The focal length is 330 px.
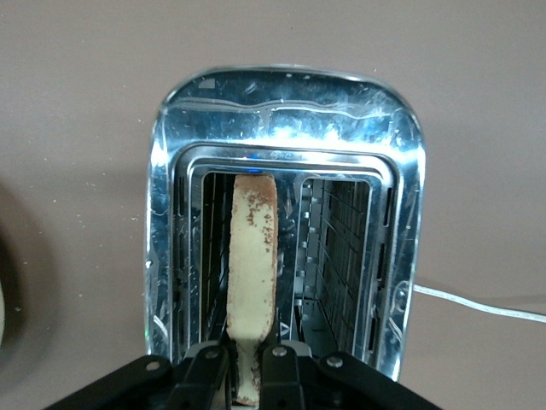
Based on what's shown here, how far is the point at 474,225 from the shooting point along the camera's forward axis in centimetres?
36.0

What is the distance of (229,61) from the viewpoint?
329 mm

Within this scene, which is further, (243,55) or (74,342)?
(74,342)

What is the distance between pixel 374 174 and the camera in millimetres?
174

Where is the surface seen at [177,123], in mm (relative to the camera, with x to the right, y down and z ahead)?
(-49, -42, 165)

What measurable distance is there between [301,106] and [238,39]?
204mm

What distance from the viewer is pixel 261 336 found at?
0.429ft

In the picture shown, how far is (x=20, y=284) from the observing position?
0.36 metres

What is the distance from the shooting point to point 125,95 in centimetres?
33.3

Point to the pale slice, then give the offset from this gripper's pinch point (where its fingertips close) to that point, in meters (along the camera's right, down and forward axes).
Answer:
(253, 256), offset (0.002, -0.039, -0.027)

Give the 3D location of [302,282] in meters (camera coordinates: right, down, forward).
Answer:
(0.027, 0.074, 0.321)

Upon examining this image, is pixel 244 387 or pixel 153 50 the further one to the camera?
pixel 153 50

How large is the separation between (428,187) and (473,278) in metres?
0.12

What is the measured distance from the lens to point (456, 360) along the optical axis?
38.7 centimetres

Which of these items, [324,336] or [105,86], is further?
[105,86]

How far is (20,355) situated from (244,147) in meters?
0.40

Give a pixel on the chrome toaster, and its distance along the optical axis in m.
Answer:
(281,94), 0.163 m

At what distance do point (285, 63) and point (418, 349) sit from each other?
35.3 cm

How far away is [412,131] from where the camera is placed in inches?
6.65
